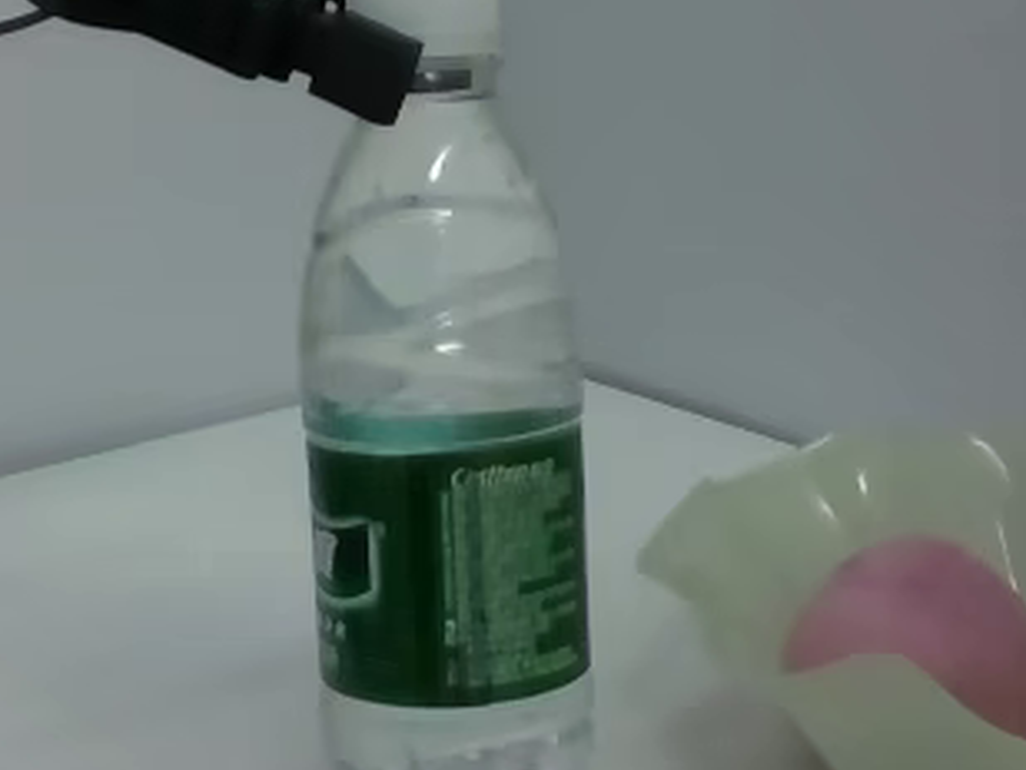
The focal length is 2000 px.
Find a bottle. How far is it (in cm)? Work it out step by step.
Pixel: (436, 320)
Endpoints: (303, 402), (578, 393)
Span in the image = √((578 − 303)² + (402 − 393)²) = 275 px
Physical span ≈ 6.2 cm
Depth = focal length × physical span / span in the image = 2000 × 6.2 / 275 = 45.1 cm
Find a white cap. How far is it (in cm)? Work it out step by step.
Pixel: (453, 11)
Endpoints: (366, 16), (496, 16)
Span in the image = 496 − 366 = 130 px
Physical span ≈ 2.9 cm
Depth = focal length × physical span / span in the image = 2000 × 2.9 / 130 = 44.6 cm
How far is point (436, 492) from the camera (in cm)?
44.1
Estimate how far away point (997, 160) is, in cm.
65.5
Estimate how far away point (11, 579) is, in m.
0.746
